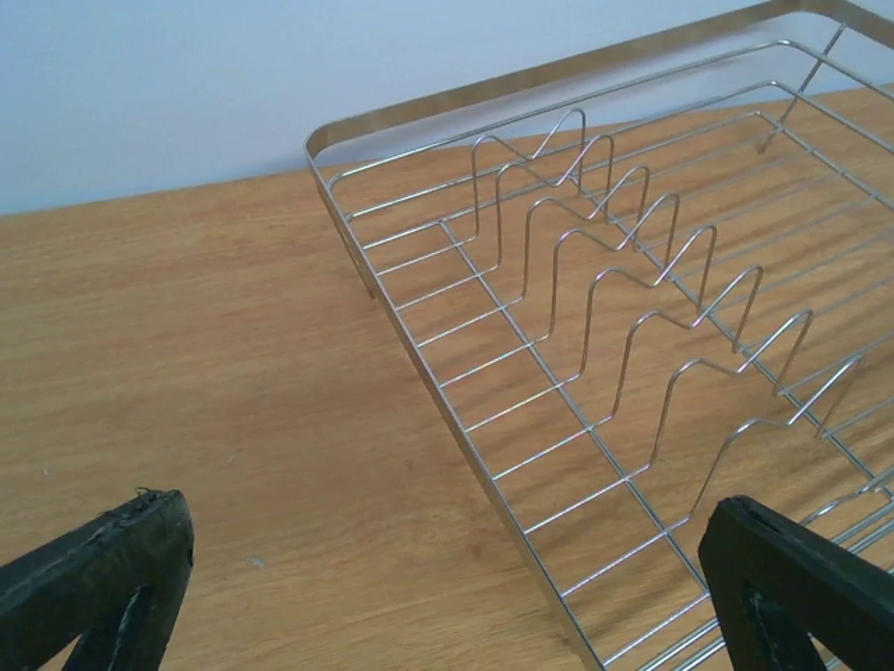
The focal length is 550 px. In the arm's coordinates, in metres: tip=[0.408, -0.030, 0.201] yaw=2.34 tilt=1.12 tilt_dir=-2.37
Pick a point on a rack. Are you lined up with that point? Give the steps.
Rack: pixel (634, 308)
Spot straight below the gripper: (444, 667)
Gap right in the image ~ 0.124 m
Gap up in the image ~ 0.209 m
Image right, in the arm's axes = (cos(yaw), sin(yaw)) = (cos(2.34), sin(2.34)) = (-0.696, 0.718)
Image up, in the arm's axes = (-sin(yaw), cos(yaw)) = (-0.718, -0.696)
Move = gap right * image right + gap up * image up = 0.124 * (-0.696, 0.718) + 0.209 * (-0.718, -0.696) = (-0.236, -0.056) m
Goal = tip + move = (0.408, -0.030) + (-0.236, -0.056) = (0.172, -0.086) m
Distance to move = sqrt((-0.236)**2 + (-0.056)**2) = 0.243 m
Lined up (within 0.02 m)? 0.243 >= 0.02, so no
